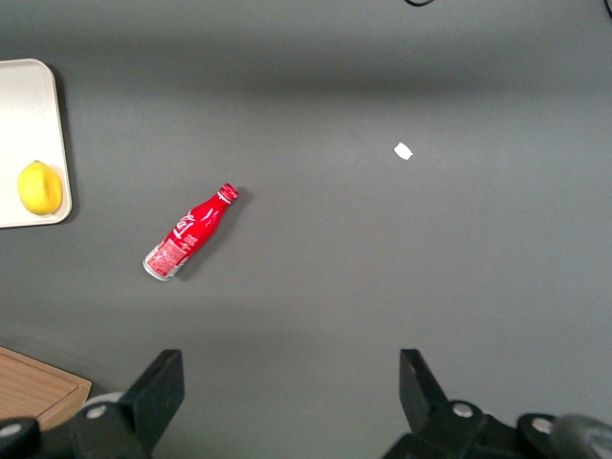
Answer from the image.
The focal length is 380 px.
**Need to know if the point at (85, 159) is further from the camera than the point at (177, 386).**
yep

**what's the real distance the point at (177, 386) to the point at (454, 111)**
Just about 55.6 centimeters.

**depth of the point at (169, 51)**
Around 55.9 centimeters.

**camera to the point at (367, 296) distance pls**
About 60.5 centimeters from the camera.

